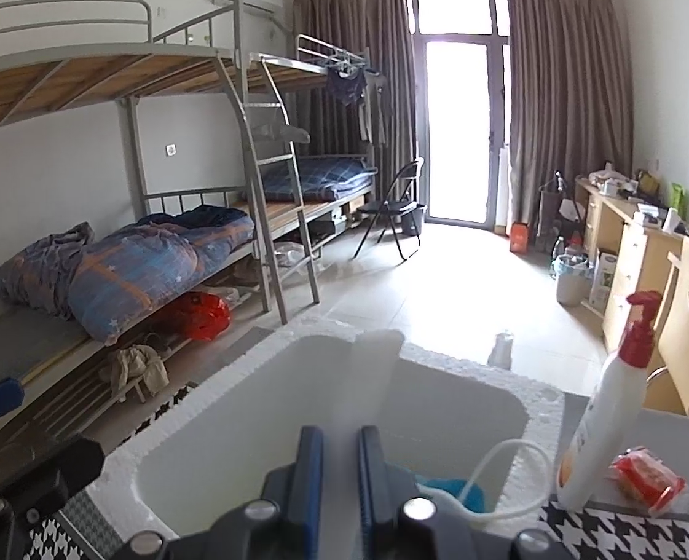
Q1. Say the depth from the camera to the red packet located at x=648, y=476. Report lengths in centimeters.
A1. 23.4 centimeters

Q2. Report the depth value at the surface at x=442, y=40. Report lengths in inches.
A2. 123.7 inches

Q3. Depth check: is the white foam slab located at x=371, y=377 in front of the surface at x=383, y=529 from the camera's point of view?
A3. nope

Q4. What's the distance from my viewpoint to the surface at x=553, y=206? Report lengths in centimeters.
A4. 275.5 centimeters

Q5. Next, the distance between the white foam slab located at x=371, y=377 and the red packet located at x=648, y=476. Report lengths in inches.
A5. 13.0 inches

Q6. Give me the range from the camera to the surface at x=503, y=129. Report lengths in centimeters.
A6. 325.6 centimeters

